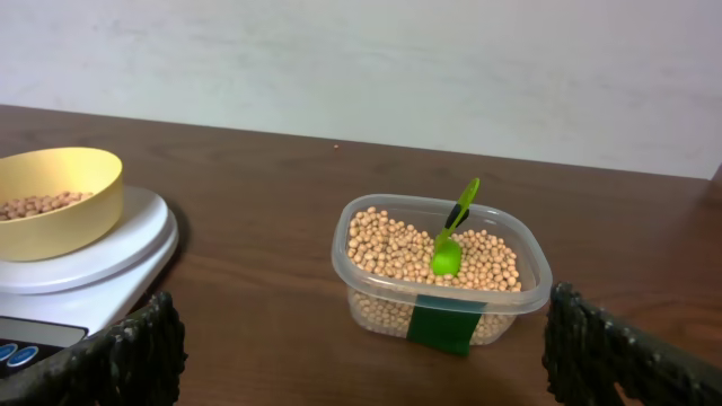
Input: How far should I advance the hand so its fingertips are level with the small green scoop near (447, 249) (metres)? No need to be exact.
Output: 0.18 m
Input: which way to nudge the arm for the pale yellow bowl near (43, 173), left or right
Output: left
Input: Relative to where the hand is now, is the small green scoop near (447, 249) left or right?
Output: right
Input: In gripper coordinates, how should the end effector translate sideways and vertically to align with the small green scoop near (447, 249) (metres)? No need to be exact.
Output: right 0.07 m / down 0.09 m
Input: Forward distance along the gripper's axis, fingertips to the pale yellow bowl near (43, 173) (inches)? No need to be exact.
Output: 9 in
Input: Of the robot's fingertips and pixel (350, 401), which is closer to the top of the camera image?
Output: the robot's fingertips
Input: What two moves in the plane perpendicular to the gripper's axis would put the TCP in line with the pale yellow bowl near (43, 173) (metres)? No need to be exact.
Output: left 0.29 m / down 0.04 m
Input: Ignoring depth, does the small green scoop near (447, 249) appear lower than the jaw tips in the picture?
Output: no
